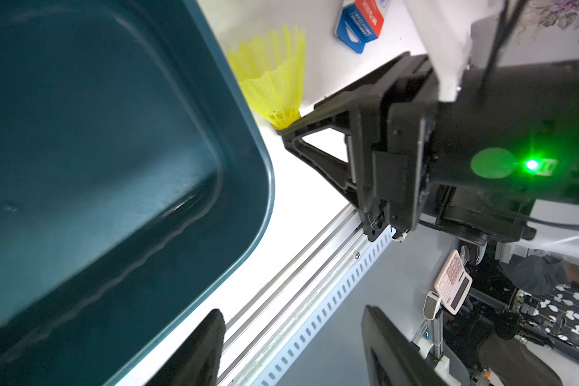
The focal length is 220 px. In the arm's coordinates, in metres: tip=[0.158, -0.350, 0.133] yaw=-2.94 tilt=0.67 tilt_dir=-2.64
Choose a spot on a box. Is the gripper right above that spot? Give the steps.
Box: at (360, 23)
Where the gripper would land: (245, 260)
Offset right in the picture ≈ 0.157 m
Offset up in the picture ≈ 0.166 m
Picture right, in the arm's axes = (cos(yaw), sin(yaw)) = (cos(-2.94), sin(-2.94)) = (-0.980, -0.200)
Picture up, in the arm's axes = (-sin(yaw), cos(yaw)) = (0.200, -0.980)
Move = offset right × picture right + offset up × picture up = 0.157 × (-0.980, -0.200) + 0.166 × (0.200, -0.980) = (-0.121, -0.194) m
Goal = tip + move = (0.158, -0.350) + (-0.121, -0.194) = (0.037, -0.544) m
Distance to move = √((-0.121)² + (-0.194)²) = 0.229 m
Lined up (within 0.02 m)? 0.229 ≥ 0.02, so no
